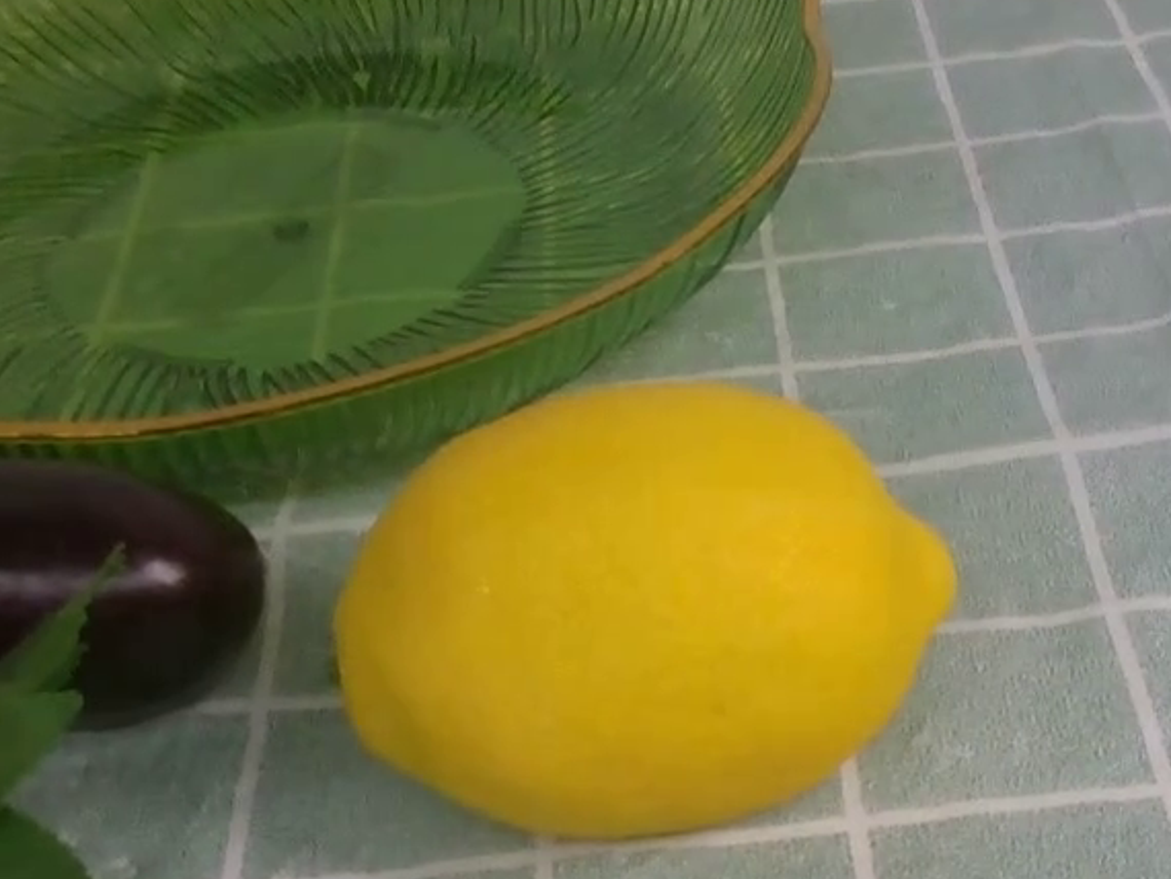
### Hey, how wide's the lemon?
9 centimeters.

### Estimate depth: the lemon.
25 centimeters.

